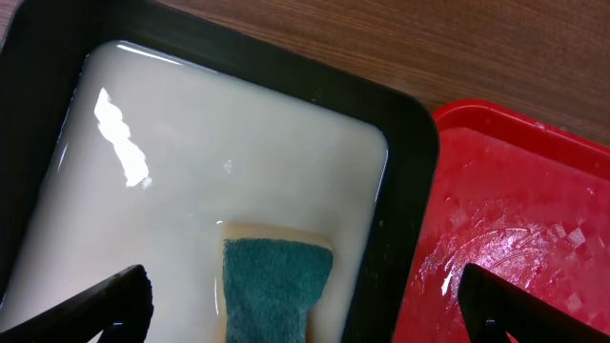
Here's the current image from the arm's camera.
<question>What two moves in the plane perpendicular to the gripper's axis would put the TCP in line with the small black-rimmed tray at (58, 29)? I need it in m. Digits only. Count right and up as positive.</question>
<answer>[-0.106, 0.070]</answer>
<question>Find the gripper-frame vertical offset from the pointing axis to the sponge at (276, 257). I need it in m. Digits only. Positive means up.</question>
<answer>-0.026</answer>
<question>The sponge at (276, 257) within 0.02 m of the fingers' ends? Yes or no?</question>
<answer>no</answer>
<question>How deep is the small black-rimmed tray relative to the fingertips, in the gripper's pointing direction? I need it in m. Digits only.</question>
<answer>0.076</answer>
